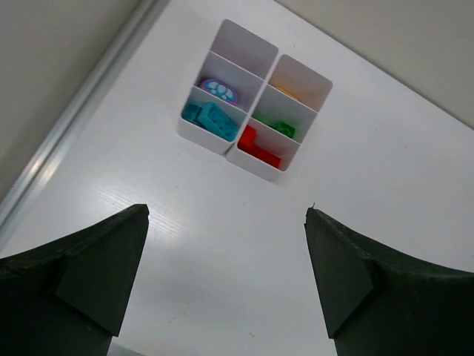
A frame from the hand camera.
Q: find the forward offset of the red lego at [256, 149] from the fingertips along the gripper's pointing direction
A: 28.1 cm
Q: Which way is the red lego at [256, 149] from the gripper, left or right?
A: right
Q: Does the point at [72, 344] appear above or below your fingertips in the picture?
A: below
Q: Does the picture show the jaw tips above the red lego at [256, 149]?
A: no
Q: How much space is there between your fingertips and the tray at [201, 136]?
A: 33.1 cm
